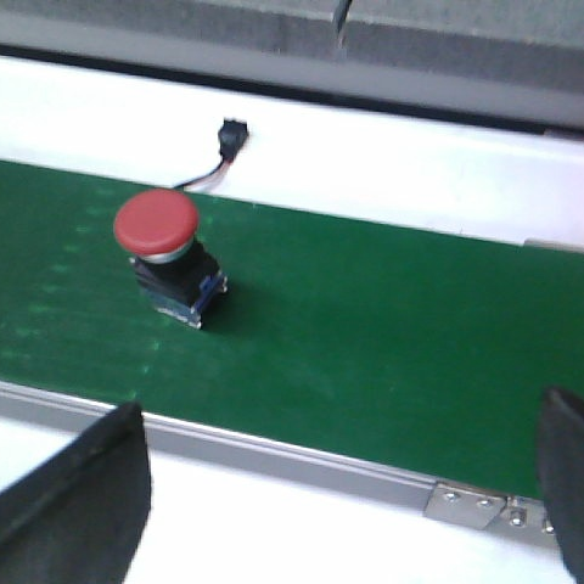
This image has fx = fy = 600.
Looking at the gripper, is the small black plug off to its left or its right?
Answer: Left
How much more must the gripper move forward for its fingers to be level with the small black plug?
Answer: 0.409 meters
